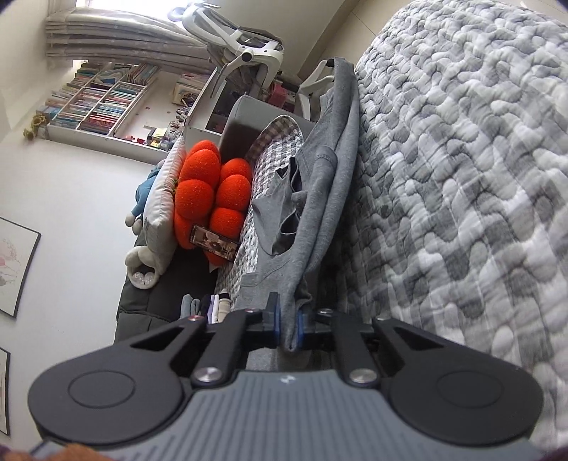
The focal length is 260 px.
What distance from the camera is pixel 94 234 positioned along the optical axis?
1162 mm

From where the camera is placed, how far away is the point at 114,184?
4.361ft

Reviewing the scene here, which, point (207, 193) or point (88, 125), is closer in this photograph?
point (207, 193)

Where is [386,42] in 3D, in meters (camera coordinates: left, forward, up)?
(-0.129, 0.252, 0.247)

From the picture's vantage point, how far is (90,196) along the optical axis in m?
1.230

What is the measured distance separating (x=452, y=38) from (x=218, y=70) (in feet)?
5.172

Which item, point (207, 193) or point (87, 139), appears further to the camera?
point (87, 139)

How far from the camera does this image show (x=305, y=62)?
1.917 m

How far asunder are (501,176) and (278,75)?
1.871 m

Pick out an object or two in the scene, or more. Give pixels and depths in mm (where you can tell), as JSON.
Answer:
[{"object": "white pillow", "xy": [162, 209], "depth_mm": 748}, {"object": "dark sofa", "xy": [149, 304], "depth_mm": 943}, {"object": "orange cushion", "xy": [209, 195], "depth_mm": 773}, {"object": "white chair", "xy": [245, 42], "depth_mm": 1178}, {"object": "quilt", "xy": [461, 177], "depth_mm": 140}, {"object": "shirt", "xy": [315, 212]}]

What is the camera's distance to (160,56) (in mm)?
1653

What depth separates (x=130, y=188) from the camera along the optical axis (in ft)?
4.489

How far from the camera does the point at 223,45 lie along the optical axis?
1.114 meters

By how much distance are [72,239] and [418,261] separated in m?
1.555

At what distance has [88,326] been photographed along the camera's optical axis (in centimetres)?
96.6

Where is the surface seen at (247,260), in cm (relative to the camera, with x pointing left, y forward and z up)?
(8.5, 58.4, -5.6)

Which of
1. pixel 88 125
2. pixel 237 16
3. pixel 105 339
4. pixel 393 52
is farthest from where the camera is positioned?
pixel 237 16

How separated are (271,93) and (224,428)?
1921 mm
